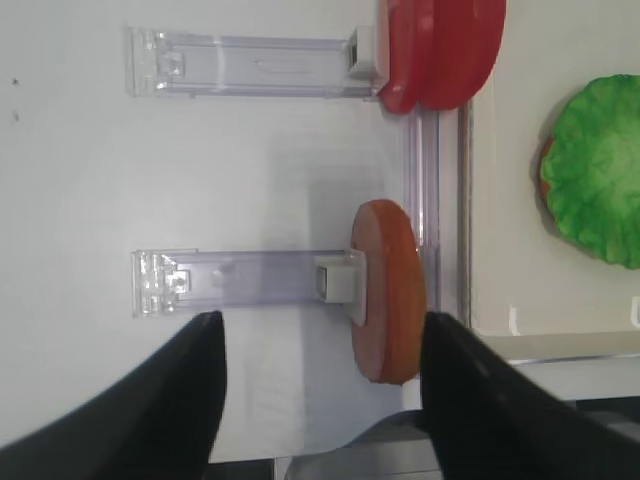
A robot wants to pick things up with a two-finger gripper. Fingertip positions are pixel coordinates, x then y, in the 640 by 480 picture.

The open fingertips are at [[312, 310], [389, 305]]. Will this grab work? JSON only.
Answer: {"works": false, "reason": "finger_hits_object"}

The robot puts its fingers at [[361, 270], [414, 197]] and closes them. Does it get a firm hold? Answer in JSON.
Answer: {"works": false, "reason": "finger_hits_object"}

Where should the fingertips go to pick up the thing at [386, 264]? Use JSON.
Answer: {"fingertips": [[332, 305], [439, 310]]}

